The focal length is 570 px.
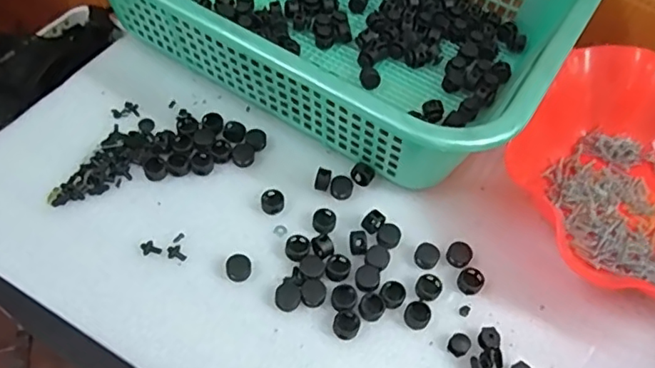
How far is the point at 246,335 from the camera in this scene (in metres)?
0.369

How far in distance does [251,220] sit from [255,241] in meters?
0.018

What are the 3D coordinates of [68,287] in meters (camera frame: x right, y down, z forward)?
(-0.175, 0.070, 0.384)

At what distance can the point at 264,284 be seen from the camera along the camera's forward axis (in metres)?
0.390

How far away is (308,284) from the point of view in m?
0.387

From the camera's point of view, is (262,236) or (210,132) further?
(210,132)

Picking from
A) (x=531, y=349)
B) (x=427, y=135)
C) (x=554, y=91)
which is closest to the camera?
(x=427, y=135)

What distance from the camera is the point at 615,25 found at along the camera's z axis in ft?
1.789

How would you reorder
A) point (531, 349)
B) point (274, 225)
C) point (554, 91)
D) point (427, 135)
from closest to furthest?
1. point (427, 135)
2. point (531, 349)
3. point (274, 225)
4. point (554, 91)

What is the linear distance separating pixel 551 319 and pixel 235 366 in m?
0.216

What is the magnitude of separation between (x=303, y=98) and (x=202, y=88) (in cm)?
12.1

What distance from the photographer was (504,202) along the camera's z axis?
43.9 centimetres

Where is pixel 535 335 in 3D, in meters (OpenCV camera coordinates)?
(0.141, 0.103, 0.385)

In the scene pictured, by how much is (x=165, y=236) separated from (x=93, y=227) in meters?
0.054

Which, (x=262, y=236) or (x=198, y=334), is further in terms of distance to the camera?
(x=262, y=236)

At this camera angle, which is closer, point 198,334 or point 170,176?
point 198,334

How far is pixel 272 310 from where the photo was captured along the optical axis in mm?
381

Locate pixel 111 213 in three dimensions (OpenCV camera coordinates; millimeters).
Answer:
(-157, 22, 414)

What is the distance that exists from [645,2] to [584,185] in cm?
20.0

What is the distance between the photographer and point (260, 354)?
363 mm

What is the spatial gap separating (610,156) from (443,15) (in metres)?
0.200

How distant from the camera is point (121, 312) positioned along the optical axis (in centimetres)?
37.4

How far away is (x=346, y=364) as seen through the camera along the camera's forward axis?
364mm
